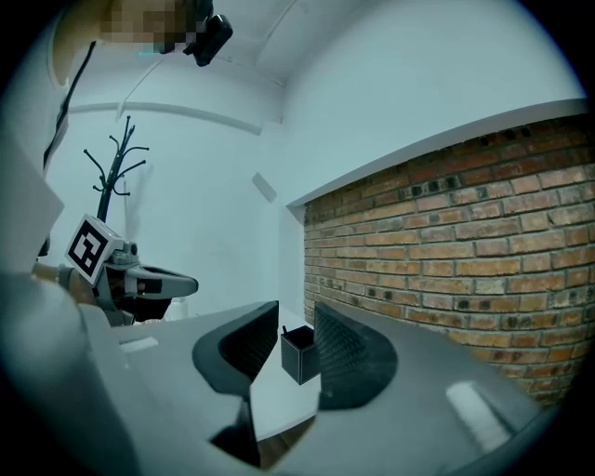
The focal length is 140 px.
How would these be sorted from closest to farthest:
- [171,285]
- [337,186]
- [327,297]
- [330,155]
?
[171,285] → [330,155] → [337,186] → [327,297]

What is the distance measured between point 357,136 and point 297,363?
2.508ft

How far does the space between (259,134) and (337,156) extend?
2.695ft

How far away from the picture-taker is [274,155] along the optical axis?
928 mm

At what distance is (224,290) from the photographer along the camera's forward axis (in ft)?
2.604

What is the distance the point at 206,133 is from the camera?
783 millimetres

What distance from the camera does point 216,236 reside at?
80.2 centimetres

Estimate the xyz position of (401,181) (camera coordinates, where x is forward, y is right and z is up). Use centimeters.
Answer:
(46.9, 41.3, 21.3)

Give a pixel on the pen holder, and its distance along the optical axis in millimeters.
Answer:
[300, 355], 255 millimeters

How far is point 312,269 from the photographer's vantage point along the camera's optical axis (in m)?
0.874

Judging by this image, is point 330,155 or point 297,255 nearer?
point 330,155

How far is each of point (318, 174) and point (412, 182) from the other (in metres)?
0.423

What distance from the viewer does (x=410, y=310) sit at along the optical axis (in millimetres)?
398

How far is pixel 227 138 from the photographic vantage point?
2.839 ft

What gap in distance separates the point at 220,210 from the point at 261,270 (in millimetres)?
480

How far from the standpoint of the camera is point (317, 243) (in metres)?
0.859

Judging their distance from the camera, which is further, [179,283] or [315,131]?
[315,131]

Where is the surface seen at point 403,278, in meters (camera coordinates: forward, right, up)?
(0.441, 0.397, -0.163)
